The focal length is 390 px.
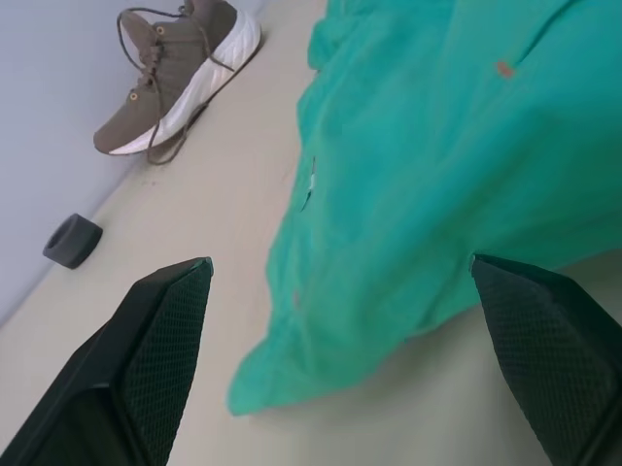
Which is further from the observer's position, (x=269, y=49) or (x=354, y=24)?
(x=269, y=49)

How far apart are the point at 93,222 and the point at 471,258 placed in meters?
0.57

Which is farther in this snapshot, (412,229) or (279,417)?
(279,417)

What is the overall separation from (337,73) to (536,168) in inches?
7.14

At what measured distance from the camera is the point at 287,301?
0.565 ft

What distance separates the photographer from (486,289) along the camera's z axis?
0.296 feet

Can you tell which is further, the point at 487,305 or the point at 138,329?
the point at 487,305

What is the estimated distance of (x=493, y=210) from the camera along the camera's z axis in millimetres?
91

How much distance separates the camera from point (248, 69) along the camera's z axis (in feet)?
1.64

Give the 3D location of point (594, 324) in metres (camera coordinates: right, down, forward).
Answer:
(0.048, 0.015, 0.064)

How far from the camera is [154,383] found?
0.07 meters

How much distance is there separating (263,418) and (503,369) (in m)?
0.11

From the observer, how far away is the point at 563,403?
67mm

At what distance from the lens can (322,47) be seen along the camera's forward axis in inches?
12.46

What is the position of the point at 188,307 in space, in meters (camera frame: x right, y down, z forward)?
(-0.027, 0.016, 0.084)

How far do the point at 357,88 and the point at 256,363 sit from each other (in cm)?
14.2

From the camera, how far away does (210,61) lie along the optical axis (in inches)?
19.18

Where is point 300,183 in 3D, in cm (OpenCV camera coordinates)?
(-0.6, -3.1, 23.3)

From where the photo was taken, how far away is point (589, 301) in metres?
0.07

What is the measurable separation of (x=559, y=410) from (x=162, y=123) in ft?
1.66

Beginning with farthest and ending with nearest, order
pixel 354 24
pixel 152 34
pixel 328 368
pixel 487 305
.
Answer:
pixel 152 34 → pixel 354 24 → pixel 328 368 → pixel 487 305

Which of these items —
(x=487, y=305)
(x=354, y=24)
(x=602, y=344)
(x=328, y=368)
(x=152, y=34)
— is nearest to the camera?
(x=602, y=344)

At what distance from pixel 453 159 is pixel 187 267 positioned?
0.219 ft
